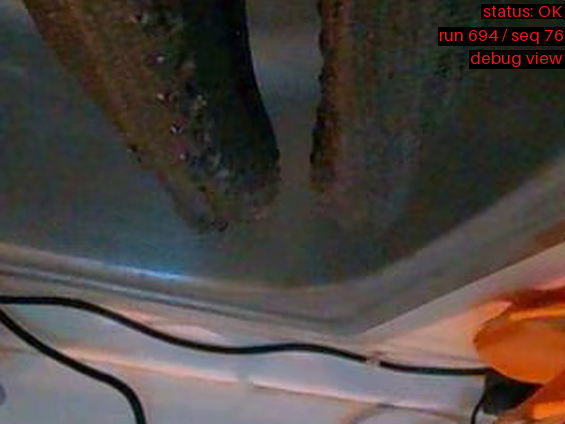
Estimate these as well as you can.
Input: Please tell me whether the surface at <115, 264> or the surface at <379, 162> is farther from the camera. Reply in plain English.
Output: Between the surface at <379, 162> and the surface at <115, 264>, the one that lies farther from the camera is the surface at <115, 264>.
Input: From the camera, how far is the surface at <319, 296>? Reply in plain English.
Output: Judging by eye, the surface at <319, 296> is 423 mm from the camera.
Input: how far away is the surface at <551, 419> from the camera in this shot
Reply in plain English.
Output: In camera coordinates, the surface at <551, 419> has a depth of 340 mm.
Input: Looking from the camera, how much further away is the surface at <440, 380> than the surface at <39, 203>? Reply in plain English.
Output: The extra depth of the surface at <440, 380> over the surface at <39, 203> is 125 mm.
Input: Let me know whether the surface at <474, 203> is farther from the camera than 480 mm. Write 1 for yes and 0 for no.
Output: 0
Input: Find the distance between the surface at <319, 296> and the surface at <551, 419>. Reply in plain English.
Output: The surface at <551, 419> lies at a distance from the surface at <319, 296> of about 150 mm.
